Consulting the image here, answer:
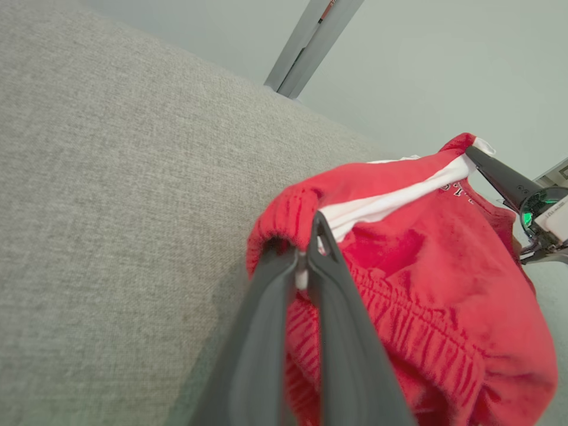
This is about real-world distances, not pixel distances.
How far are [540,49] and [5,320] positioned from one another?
2.874 feet

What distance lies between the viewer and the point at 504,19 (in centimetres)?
50.5

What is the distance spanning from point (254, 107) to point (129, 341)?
177 millimetres

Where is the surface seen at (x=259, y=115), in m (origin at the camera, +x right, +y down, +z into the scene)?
(-0.018, -0.073, 0.214)

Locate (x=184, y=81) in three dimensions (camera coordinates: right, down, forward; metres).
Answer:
(-0.066, -0.088, 0.191)

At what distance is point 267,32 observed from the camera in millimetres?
475

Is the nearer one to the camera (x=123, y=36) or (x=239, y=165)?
(x=239, y=165)

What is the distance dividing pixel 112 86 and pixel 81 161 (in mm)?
59

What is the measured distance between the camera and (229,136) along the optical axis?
0.18m

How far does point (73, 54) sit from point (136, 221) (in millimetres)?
111

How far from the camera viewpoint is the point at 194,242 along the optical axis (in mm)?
122

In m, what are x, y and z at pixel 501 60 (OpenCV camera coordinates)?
(0.463, -0.325, 0.574)

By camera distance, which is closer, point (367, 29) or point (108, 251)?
point (108, 251)

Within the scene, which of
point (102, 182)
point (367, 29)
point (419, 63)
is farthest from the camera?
point (419, 63)

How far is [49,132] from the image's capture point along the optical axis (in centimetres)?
11.7

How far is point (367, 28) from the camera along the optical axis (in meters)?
0.49

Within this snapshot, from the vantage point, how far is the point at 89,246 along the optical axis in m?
0.10

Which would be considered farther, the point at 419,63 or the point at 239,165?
the point at 419,63

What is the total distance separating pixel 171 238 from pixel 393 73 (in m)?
0.60

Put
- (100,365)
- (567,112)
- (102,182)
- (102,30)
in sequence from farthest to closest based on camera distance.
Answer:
(567,112) > (102,30) > (102,182) > (100,365)

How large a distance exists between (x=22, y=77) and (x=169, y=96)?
0.07 metres

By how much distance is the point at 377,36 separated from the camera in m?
0.51

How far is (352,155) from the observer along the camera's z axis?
255 millimetres
